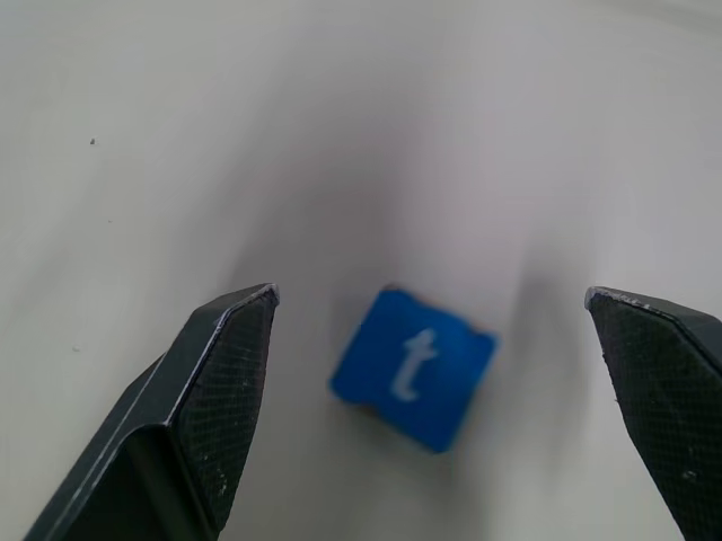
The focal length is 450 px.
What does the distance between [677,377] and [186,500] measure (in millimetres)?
78

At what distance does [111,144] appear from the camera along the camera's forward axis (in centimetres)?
13.2

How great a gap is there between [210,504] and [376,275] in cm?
7.0

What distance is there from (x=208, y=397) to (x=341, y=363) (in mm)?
41

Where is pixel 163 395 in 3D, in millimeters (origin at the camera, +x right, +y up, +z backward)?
(-27, -18, -61)

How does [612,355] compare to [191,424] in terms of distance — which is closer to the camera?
[191,424]

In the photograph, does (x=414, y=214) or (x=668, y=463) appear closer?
(x=668, y=463)

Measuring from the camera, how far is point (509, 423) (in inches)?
4.11

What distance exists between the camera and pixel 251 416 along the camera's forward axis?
0.267 ft

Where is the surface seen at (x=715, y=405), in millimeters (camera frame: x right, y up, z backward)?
(53, -20, -64)

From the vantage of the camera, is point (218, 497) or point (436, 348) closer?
point (218, 497)

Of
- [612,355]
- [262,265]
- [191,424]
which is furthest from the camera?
[262,265]

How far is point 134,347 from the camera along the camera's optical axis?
112mm

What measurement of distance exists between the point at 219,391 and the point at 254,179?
0.08 meters

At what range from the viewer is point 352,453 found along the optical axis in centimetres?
9.9

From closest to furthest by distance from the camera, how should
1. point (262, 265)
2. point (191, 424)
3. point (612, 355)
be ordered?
point (191, 424), point (612, 355), point (262, 265)

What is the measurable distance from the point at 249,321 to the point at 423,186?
0.235 feet

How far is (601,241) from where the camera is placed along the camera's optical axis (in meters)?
0.12

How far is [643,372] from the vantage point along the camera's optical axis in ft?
0.25

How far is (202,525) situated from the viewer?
65 mm

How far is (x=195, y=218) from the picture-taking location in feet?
0.41

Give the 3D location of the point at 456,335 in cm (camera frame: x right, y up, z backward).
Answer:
(2.3, -1.5, -10.3)
